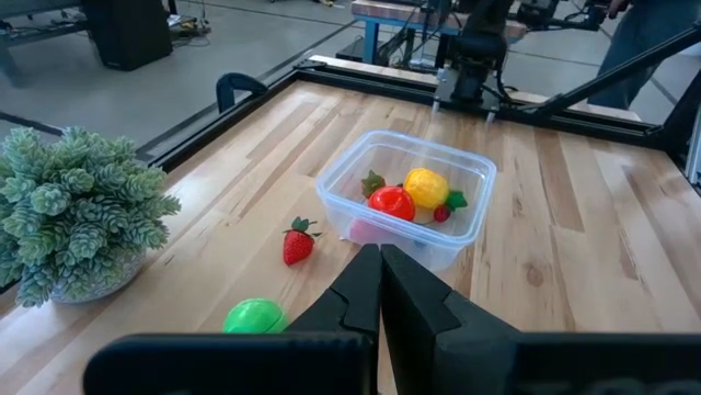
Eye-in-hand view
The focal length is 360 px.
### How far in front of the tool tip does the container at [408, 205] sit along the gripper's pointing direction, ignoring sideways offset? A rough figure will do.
27 cm

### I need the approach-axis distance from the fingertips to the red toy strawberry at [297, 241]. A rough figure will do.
23 cm

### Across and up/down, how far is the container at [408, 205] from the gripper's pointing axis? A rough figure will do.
right 5 cm / down 8 cm

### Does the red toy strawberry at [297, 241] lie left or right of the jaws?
left

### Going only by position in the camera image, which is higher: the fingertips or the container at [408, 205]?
the container at [408, 205]

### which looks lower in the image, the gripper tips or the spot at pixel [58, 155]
the gripper tips

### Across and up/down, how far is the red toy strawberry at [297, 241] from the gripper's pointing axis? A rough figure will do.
left 7 cm / down 11 cm

